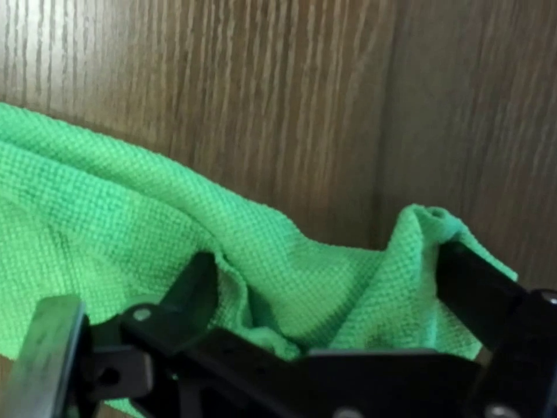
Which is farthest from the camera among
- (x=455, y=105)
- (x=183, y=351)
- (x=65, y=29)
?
(x=455, y=105)

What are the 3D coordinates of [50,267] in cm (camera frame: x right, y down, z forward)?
(-7.8, 2.0, 14.2)

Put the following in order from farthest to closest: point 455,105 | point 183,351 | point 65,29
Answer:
point 455,105, point 65,29, point 183,351

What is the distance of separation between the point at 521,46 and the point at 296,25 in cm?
8.3

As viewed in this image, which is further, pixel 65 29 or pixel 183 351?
pixel 65 29

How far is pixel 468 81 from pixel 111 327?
14.5cm

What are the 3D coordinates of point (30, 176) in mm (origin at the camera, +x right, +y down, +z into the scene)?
(-77, -10, 128)

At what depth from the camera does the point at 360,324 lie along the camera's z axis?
0.470ft

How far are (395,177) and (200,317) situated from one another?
0.299 feet

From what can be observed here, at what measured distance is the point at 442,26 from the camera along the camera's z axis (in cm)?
15.4

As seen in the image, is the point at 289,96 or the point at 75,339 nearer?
the point at 75,339

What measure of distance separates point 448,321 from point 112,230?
0.401ft

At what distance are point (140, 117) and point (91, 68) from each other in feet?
0.072

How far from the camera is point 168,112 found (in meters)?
0.146

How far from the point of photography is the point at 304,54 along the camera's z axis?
14.8cm

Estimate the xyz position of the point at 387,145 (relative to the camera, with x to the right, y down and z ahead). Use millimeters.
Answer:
(40, -24, 161)

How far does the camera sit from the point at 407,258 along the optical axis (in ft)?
0.471

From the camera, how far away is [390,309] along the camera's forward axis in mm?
143

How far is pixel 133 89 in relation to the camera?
0.469ft

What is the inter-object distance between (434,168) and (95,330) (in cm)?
13.0

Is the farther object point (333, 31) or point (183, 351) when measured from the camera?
point (333, 31)

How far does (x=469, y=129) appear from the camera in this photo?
16.4cm

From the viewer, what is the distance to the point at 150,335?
3.96 inches
